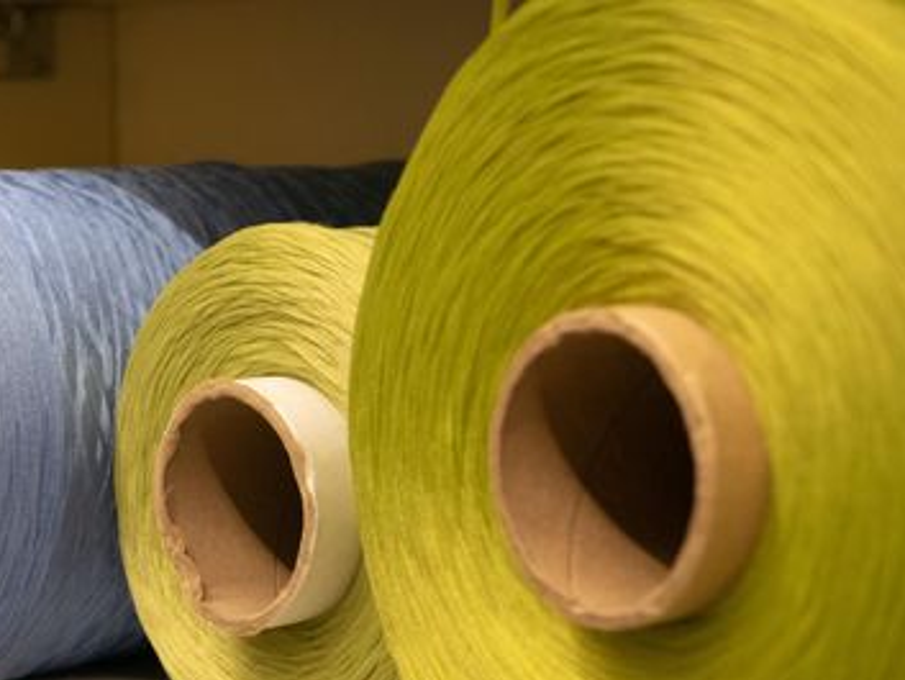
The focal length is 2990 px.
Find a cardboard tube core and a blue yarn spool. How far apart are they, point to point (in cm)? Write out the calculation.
Cardboard tube core: at (629, 465), depth: about 63.9 cm
Blue yarn spool: at (19, 386), depth: about 76.9 cm
Difference in the image plane: about 14.5 cm
Depth difference = 76.9 - 63.9 = 13.0 cm
Distance = sqrt(difference in the image plane^2 + depth difference^2) = sqrt(14.5^2 + 13.0^2) = 19.5 cm
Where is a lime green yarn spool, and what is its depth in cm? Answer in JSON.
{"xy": [255, 504], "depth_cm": 75.3}
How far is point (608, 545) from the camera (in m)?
0.62
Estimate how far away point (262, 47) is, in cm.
104.5
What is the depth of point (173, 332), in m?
0.75
